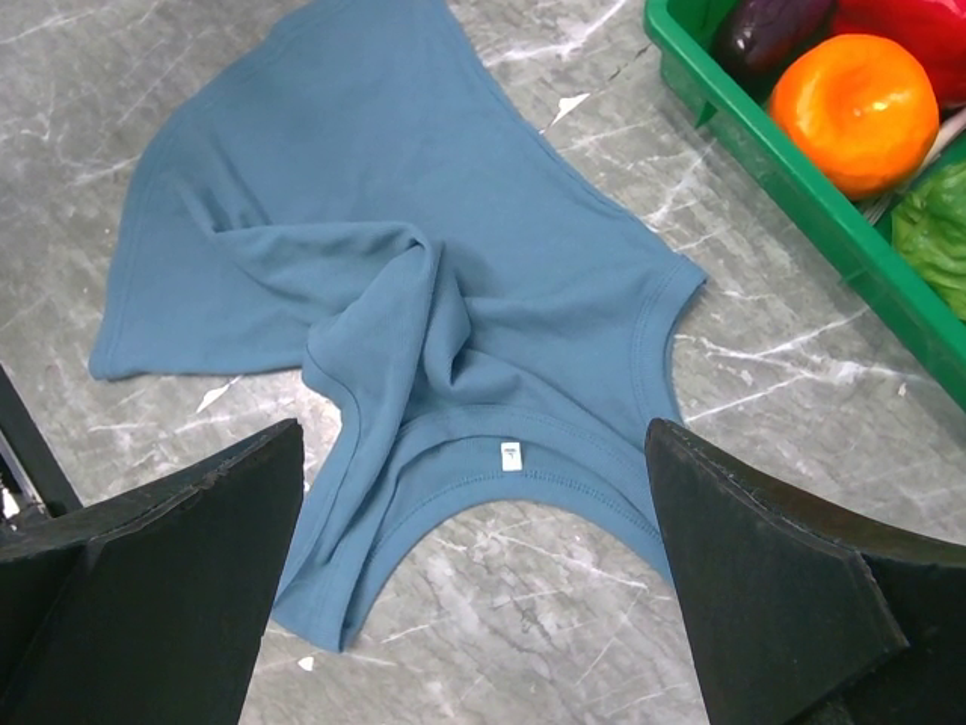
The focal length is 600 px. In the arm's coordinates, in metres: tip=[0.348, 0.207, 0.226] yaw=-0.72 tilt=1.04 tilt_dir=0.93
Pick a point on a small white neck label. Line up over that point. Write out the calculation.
Small white neck label: at (510, 456)
Going straight down, the gripper lands at: (534, 445)
Offset right in the image ≈ -0.014 m
Offset up in the image ≈ -0.007 m
Image right, in the arm's axes = (cos(yaw), sin(yaw)) = (cos(-0.72), sin(-0.72)) = (0.752, -0.659)
Image up, in the arm's axes = (-sin(yaw), cos(yaw)) = (0.659, 0.752)
Move = offset right * image right + offset up * image up = -0.014 * (0.752, -0.659) + (-0.007) * (0.659, 0.752) = (-0.015, 0.004) m
Target = tip + move = (0.348, 0.207) + (-0.015, 0.004) = (0.333, 0.211) m
Length of the move = sqrt((-0.015)^2 + 0.004^2) = 0.016 m
Lined up before the move (within 0.02 m)? 0.016 < 0.02, so yes
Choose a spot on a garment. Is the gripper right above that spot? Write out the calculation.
Garment: at (477, 354)
Going straight down, the gripper lands at: (534, 445)
Offset right in the image ≈ -0.033 m
Offset up in the image ≈ 0.052 m
Image right, in the arm's axes = (cos(yaw), sin(yaw)) = (cos(-0.72), sin(-0.72)) = (0.752, -0.659)
Image up, in the arm's axes = (-sin(yaw), cos(yaw)) = (0.659, 0.752)
Move = offset right * image right + offset up * image up = -0.033 * (0.752, -0.659) + 0.052 * (0.659, 0.752) = (0.009, 0.061) m
Target = tip + move = (0.348, 0.207) + (0.009, 0.061) = (0.357, 0.268) m
Length of the move = sqrt(0.009^2 + 0.061^2) = 0.062 m
Lined up (within 0.02 m)? 0.062 >= 0.02, so no
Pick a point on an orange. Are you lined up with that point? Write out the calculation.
Orange: at (856, 106)
Going straight down, the gripper lands at: (534, 445)
Offset right in the image ≈ 0.171 m
Offset up in the image ≈ 0.172 m
Image right, in the arm's axes = (cos(yaw), sin(yaw)) = (cos(-0.72), sin(-0.72)) = (0.752, -0.659)
Image up, in the arm's axes = (-sin(yaw), cos(yaw)) = (0.659, 0.752)
Move = offset right * image right + offset up * image up = 0.171 * (0.752, -0.659) + 0.172 * (0.659, 0.752) = (0.242, 0.017) m
Target = tip + move = (0.348, 0.207) + (0.242, 0.017) = (0.590, 0.224) m
Length of the move = sqrt(0.242^2 + 0.017^2) = 0.243 m
Lined up (within 0.02 m)? 0.243 >= 0.02, so no
